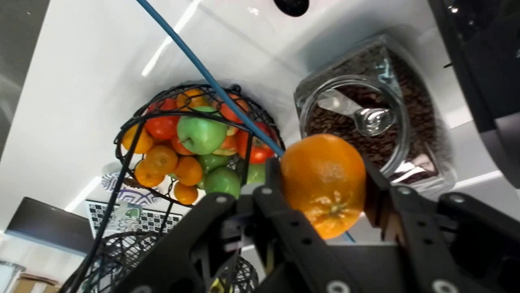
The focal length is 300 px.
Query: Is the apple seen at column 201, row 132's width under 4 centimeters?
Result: no
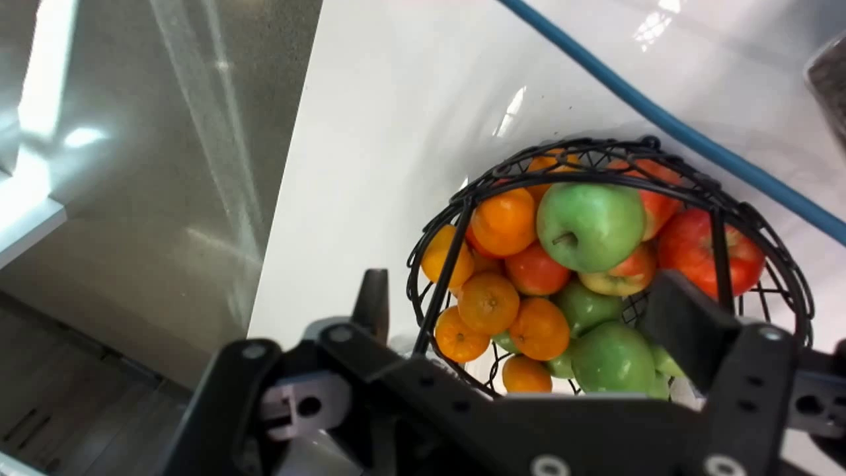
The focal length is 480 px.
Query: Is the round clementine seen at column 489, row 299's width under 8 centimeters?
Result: yes
